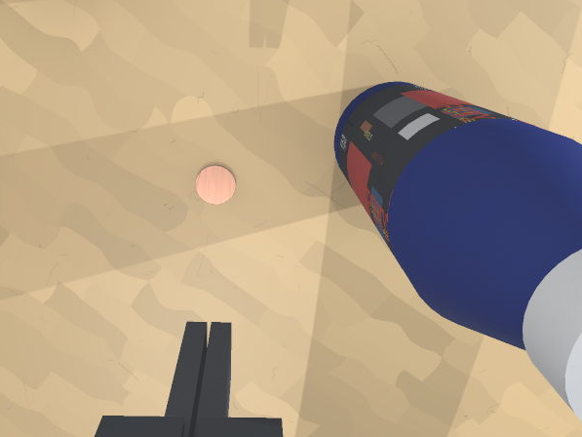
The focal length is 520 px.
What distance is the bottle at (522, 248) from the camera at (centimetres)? roughly 9.7 cm
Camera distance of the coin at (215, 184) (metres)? roughly 0.231 m
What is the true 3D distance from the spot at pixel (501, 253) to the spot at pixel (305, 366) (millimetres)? roughly 187 mm
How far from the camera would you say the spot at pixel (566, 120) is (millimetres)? roughly 234 mm
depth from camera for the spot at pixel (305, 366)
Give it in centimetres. roughly 27.0 cm
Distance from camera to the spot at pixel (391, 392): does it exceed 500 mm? no
